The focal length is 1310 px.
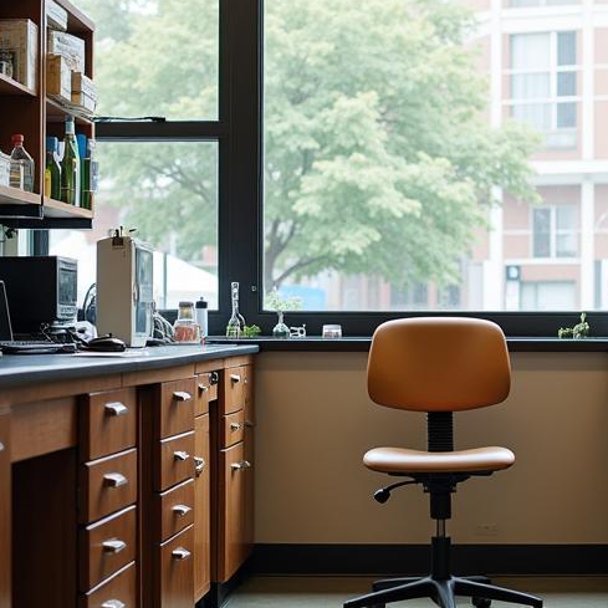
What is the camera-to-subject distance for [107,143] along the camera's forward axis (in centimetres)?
570

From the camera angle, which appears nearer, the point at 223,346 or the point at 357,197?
the point at 223,346

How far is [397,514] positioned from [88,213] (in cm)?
172

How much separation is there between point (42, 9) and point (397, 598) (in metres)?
2.30

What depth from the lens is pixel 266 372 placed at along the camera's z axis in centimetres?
542

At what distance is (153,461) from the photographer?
3.38 meters

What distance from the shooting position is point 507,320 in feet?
18.3

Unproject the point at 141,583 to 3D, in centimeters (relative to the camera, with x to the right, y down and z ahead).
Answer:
(-41, 70, 331)

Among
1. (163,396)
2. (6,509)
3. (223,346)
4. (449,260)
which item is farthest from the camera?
(449,260)

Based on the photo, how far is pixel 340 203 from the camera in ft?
18.7

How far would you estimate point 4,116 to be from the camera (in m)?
4.48

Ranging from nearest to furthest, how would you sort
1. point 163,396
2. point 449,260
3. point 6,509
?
point 6,509 < point 163,396 < point 449,260

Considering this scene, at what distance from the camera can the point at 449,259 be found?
568cm

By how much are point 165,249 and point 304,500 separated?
4.05 feet

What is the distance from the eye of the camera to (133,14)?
5756mm

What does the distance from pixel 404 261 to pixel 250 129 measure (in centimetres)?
86

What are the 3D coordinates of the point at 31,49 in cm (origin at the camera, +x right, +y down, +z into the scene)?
(-88, -83, 440)

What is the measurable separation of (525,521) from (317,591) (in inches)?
36.2

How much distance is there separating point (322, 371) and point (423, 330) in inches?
31.6

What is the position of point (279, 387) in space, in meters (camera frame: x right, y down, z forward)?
(-0.10, 0.34, 5.42)

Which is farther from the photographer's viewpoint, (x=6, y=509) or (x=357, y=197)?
(x=357, y=197)

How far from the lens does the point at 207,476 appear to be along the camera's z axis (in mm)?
4371

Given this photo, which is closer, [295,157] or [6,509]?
[6,509]
